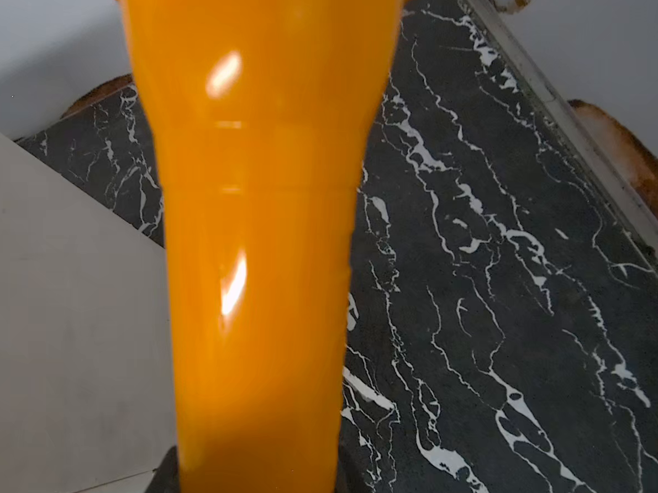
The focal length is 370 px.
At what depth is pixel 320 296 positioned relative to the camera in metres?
0.062

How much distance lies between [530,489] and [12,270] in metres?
0.332

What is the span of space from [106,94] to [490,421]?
53.6 centimetres

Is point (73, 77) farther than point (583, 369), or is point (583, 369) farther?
point (73, 77)

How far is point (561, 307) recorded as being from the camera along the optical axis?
1.003 ft

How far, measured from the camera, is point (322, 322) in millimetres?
64

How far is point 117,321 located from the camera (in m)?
0.226

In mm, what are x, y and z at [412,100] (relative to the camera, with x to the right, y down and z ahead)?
(76, -132, 384)

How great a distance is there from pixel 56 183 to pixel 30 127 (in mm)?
369

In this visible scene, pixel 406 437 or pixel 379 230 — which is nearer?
pixel 406 437

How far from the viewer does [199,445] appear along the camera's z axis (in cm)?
6.3

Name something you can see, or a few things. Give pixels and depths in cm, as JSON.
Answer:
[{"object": "orange microphone", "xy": [257, 205], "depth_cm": 5.6}]

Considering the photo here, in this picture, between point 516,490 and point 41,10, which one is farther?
point 41,10

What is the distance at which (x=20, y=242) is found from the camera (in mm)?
162

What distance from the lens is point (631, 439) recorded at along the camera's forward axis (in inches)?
10.82

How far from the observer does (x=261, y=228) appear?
0.056 metres

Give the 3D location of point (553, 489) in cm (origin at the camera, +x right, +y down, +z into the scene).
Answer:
(14.1, 14.7, 26.9)

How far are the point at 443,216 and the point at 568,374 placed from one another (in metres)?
0.135
